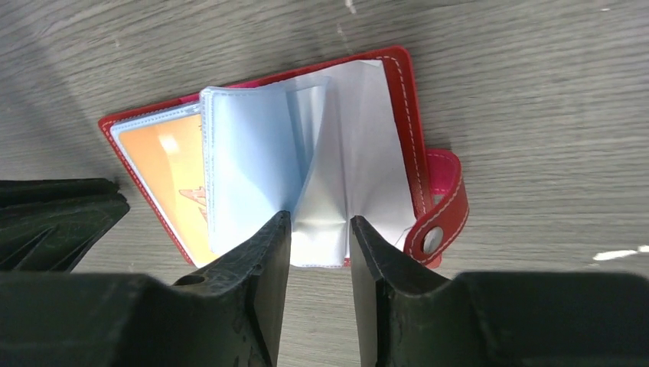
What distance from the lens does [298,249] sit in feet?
0.512

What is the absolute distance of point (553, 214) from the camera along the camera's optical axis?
0.429ft

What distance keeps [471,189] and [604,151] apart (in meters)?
0.045

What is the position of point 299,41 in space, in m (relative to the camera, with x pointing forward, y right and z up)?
(0.122, -0.010, 0.053)

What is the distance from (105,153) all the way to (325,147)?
138mm

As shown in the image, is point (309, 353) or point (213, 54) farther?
point (309, 353)

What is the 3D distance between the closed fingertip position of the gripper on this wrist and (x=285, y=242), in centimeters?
2.6

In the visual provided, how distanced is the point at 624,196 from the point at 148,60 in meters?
0.199

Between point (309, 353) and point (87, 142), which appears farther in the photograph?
point (309, 353)

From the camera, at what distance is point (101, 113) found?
17.3 cm

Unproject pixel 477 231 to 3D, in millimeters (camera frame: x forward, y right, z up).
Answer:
(145, 67, -20)

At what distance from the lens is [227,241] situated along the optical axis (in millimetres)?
157

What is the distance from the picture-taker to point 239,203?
5.77 inches

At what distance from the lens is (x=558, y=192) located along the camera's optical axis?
0.411ft

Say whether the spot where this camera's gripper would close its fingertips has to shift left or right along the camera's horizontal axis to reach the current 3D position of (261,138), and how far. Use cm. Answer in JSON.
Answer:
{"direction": "left", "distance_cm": 2.3}

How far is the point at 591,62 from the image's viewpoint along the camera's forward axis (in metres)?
0.100

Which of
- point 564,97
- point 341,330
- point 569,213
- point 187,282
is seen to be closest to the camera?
point 187,282

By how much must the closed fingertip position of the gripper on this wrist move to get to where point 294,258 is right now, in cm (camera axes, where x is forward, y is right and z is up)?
(0.9, -1.2, -1.9)

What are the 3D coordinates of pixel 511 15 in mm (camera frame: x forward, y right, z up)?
(100, 56, 52)

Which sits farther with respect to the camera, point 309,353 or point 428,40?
point 309,353

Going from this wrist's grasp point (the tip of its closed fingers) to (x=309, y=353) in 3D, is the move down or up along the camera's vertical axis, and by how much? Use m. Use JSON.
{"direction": "down", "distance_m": 0.111}

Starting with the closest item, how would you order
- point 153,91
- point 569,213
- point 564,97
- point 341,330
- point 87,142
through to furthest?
point 564,97 < point 569,213 < point 153,91 < point 87,142 < point 341,330

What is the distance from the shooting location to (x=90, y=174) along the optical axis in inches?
8.07

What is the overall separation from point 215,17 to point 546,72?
119mm

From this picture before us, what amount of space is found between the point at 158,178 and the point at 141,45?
0.070 metres

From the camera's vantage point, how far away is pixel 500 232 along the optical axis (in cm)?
14.3
